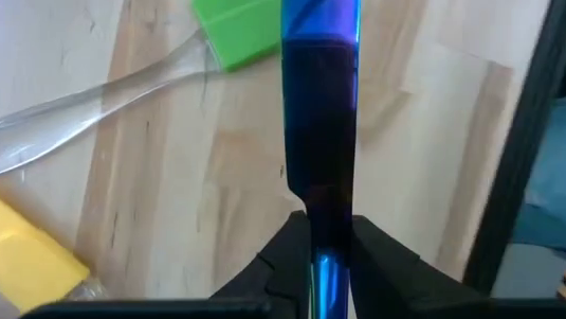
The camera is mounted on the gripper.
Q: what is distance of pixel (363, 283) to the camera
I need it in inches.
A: about 3.2 inches
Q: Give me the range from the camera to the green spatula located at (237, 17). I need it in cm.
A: about 15.0 centimeters
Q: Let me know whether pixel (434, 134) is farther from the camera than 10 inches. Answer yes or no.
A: no
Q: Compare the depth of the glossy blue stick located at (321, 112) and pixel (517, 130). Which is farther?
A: pixel (517, 130)
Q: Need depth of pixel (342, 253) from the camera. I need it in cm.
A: about 9.4 centimeters
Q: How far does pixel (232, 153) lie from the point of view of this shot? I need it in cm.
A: about 16.0 centimeters
